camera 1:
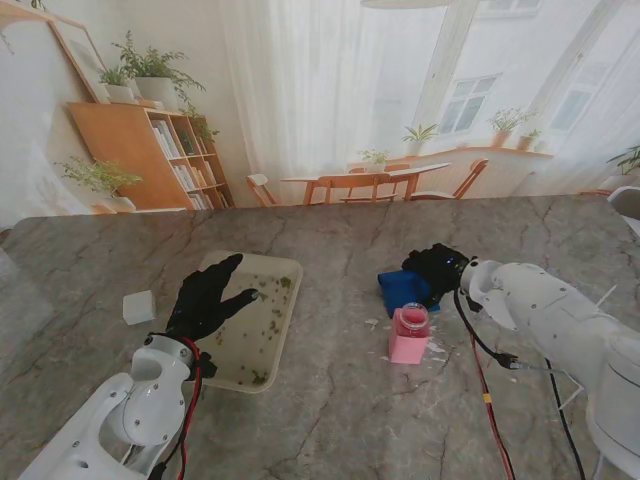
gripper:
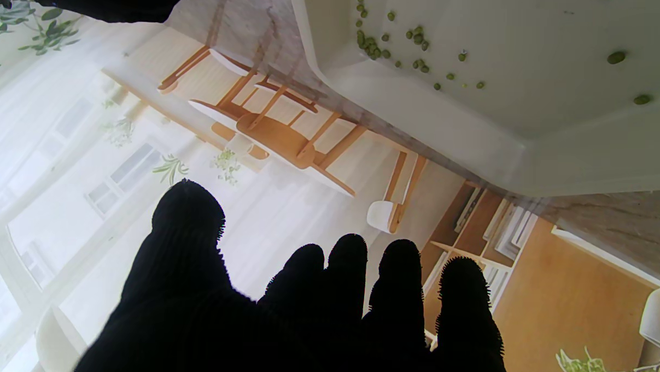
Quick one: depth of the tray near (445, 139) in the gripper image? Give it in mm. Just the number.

281

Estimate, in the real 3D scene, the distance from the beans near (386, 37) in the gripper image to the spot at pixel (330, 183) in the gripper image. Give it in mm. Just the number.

277

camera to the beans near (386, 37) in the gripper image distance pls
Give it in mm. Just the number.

240

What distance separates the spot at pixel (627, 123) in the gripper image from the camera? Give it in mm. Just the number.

171

